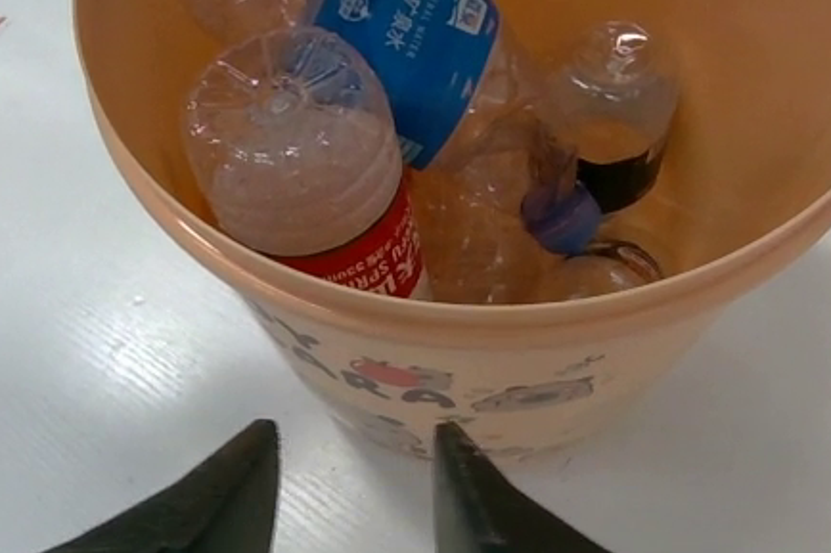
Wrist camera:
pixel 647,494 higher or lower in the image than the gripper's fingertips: lower
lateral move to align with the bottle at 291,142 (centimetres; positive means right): -2
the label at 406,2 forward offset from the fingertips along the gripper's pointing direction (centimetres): 18
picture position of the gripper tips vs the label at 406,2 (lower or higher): lower
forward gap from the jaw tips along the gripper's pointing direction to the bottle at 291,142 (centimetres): 9
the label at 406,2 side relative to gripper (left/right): right
